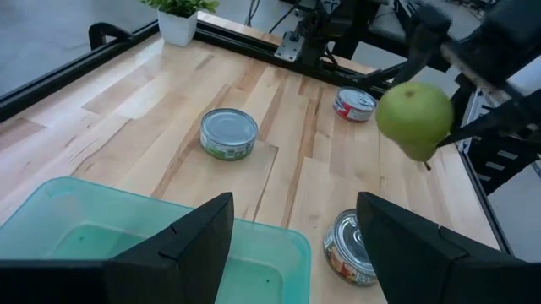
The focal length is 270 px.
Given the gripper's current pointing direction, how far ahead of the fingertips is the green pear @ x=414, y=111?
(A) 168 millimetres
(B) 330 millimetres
A
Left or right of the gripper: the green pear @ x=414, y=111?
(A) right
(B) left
A
